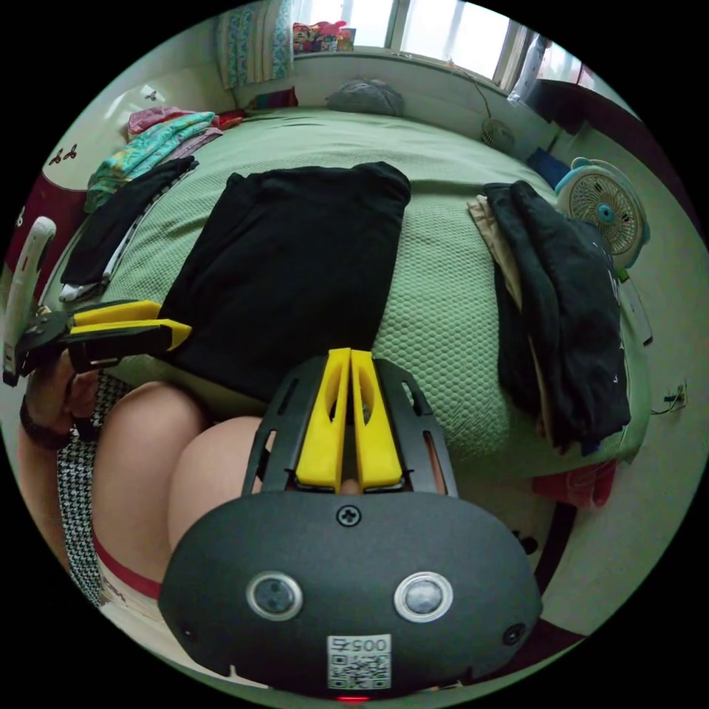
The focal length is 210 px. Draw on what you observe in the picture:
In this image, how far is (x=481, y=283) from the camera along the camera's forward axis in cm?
21.0

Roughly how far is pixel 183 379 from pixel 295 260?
172 mm

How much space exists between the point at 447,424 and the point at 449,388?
3.3 cm

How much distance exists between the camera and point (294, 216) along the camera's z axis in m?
0.208

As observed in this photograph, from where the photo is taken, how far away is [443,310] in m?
0.194

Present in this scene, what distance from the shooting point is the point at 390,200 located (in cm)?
22.1

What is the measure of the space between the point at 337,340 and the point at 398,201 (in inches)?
8.22

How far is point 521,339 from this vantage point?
0.168 metres

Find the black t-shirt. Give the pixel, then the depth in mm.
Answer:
(295, 266), 197 mm

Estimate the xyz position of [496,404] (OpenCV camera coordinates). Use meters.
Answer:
(0.136, 0.044, 0.170)

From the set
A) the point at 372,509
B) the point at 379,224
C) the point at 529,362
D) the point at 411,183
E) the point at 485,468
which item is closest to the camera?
the point at 372,509

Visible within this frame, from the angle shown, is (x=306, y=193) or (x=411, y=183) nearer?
(x=306, y=193)

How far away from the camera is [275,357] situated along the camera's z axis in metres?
0.170

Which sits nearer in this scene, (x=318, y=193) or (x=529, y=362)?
(x=529, y=362)

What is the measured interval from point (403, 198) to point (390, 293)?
157mm

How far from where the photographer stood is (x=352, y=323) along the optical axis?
18.3cm

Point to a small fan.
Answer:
[605,210]

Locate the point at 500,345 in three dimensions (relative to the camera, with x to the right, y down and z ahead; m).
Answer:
(0.147, -0.014, 0.182)

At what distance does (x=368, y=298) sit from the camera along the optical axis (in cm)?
19.1
